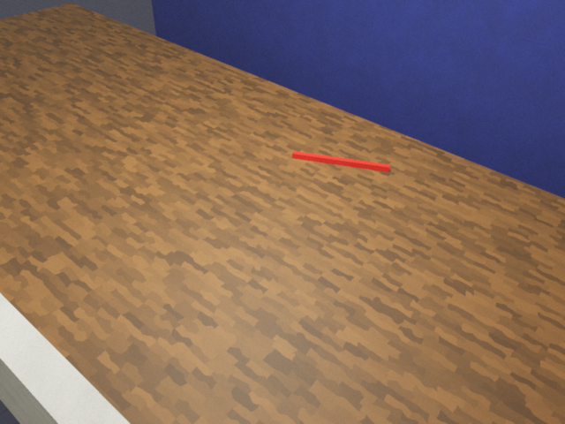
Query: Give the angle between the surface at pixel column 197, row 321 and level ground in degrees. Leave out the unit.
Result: 0
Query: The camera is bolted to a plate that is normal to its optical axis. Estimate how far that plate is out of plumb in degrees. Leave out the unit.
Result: 41
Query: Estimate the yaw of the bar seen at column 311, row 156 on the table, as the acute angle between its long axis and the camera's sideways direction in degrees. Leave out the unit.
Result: 10
